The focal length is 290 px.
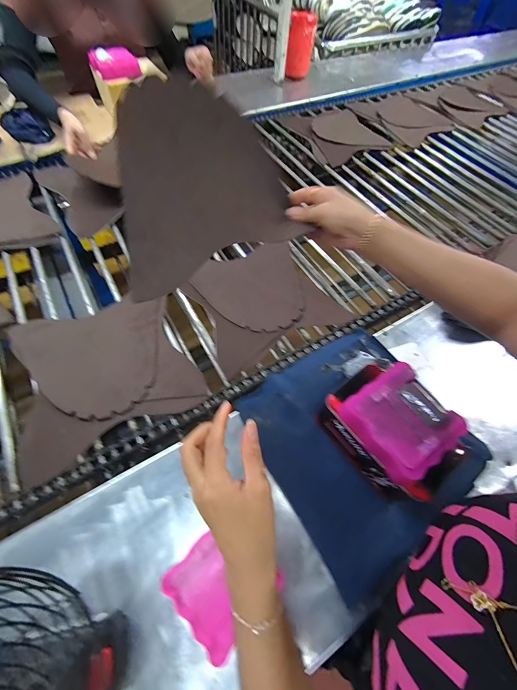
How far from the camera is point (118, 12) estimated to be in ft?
3.031

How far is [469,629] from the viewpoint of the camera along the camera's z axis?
201 mm

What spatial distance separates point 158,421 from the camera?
1.525 ft

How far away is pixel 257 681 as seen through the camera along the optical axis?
0.774 feet

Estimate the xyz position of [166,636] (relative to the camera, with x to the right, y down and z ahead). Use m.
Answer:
(-0.105, 0.331, 0.328)

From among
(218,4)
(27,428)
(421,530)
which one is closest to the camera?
(421,530)

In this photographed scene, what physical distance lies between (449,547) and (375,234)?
33.6 cm

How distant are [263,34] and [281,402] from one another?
2042mm

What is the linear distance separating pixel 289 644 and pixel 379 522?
6.62 inches

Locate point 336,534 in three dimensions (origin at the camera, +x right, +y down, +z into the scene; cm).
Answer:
(9.8, 24.0, 36.5)

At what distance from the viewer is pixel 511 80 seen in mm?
1295

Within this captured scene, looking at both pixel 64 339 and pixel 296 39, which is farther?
pixel 296 39

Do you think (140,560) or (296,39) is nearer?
(140,560)

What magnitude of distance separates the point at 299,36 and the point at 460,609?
1534 mm

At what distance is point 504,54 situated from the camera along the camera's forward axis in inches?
57.37

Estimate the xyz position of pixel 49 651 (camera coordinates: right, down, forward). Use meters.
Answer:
(-0.177, 0.259, 0.245)

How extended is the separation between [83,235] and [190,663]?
0.781m

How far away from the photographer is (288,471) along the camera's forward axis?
40.3cm

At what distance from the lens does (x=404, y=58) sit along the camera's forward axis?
1371mm

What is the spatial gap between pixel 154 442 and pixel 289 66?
1409 mm

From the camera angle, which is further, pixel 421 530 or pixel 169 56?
pixel 169 56

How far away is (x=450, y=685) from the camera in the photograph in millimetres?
188

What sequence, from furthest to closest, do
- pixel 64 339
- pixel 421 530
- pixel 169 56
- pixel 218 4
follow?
pixel 218 4 → pixel 169 56 → pixel 64 339 → pixel 421 530
